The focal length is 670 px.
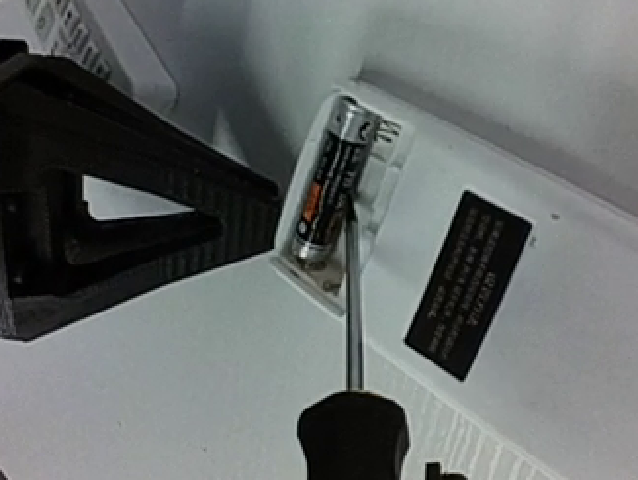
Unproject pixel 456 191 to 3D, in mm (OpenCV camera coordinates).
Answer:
(28, -10, 136)

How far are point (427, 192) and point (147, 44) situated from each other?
0.445 feet

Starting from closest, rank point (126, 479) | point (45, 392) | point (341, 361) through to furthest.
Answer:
point (341, 361) → point (126, 479) → point (45, 392)

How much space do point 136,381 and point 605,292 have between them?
18.5 cm

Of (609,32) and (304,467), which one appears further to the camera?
(304,467)

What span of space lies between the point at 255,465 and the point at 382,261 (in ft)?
0.32

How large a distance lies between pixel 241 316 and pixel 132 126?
0.07m

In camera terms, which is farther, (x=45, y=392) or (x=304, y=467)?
(x=45, y=392)

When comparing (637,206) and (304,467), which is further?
(304,467)

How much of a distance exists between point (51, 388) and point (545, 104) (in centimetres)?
25.6

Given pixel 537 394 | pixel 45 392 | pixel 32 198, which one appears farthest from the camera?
pixel 45 392

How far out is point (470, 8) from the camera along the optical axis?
14.9 centimetres

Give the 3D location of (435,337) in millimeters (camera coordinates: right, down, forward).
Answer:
(25, 21, 142)

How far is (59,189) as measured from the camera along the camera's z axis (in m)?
0.17

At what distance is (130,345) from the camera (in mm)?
248

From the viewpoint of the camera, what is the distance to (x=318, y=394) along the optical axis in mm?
189

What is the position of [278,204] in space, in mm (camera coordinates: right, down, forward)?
(-11, -9, 177)

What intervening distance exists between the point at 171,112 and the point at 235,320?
0.07 m

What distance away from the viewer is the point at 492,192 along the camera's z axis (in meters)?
0.13

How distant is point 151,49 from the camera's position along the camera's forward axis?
0.23m

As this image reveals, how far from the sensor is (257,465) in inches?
8.20

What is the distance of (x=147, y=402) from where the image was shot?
245 millimetres

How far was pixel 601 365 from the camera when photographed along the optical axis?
118 mm
